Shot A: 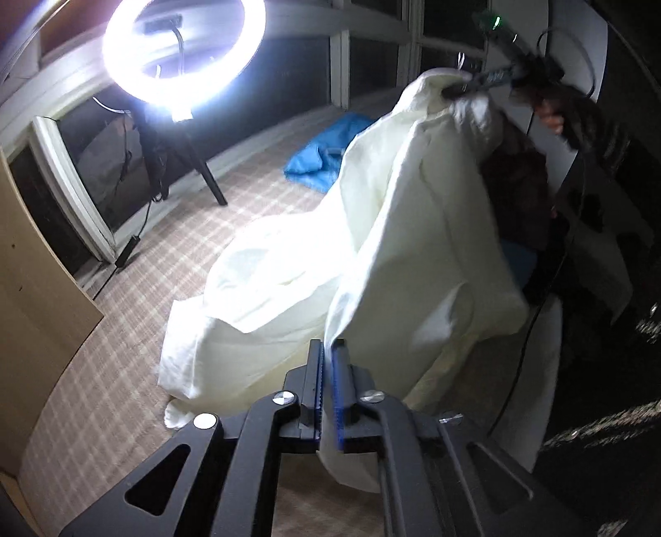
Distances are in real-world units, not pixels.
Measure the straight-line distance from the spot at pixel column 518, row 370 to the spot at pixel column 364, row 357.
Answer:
About 0.300 m
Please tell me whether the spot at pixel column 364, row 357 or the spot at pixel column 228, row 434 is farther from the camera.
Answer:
The spot at pixel column 364, row 357
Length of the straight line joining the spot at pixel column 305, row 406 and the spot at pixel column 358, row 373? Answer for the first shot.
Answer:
About 0.026 m
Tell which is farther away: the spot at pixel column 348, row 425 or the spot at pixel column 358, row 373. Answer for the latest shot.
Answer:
The spot at pixel column 358, row 373
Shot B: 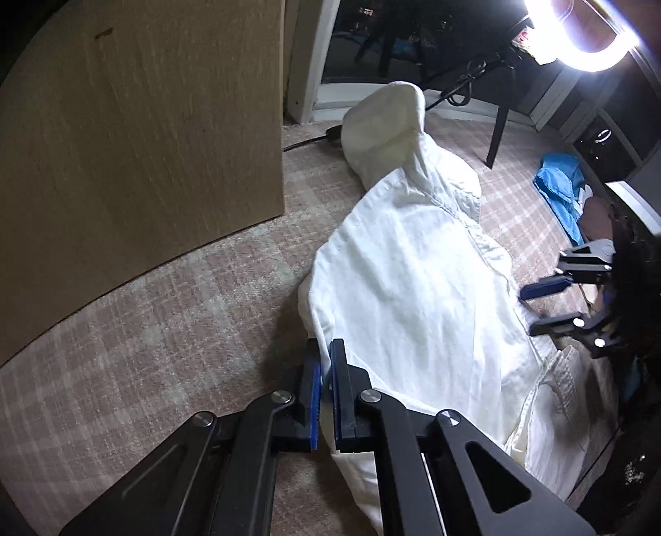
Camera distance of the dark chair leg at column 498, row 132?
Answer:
About 0.229 m
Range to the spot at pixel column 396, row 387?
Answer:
About 0.129 m
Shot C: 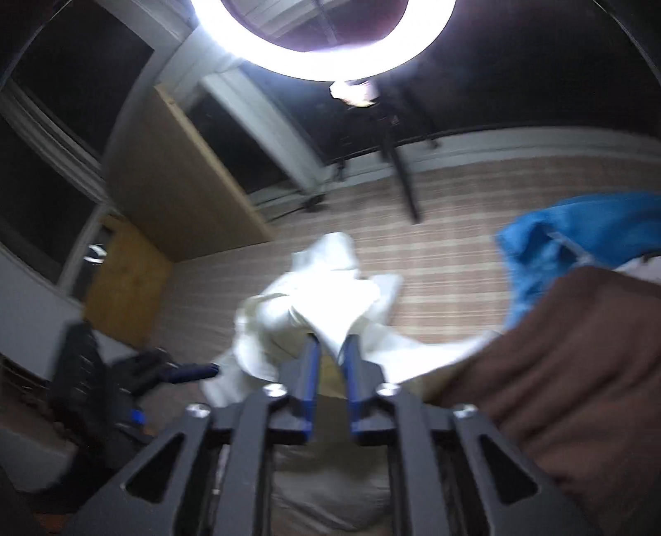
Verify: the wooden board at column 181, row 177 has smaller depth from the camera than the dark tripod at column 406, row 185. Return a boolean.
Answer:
False
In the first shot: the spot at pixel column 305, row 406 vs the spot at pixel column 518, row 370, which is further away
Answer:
The spot at pixel column 518, row 370
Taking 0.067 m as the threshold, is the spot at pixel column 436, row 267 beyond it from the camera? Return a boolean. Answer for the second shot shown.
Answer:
True
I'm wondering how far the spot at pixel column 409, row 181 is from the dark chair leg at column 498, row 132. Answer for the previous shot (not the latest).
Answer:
About 0.204 m
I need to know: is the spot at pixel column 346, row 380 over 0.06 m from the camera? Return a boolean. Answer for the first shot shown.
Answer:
True
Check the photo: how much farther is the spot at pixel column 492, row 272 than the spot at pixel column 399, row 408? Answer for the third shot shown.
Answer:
About 0.186 m
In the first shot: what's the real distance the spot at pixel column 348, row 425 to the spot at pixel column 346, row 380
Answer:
About 0.019 m
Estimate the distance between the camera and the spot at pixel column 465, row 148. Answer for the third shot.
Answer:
About 0.341 m
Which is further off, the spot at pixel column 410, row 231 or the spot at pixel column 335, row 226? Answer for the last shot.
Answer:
The spot at pixel column 335, row 226
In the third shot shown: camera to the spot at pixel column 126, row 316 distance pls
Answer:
About 0.720 m
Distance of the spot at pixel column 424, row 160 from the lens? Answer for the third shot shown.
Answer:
About 0.381 m
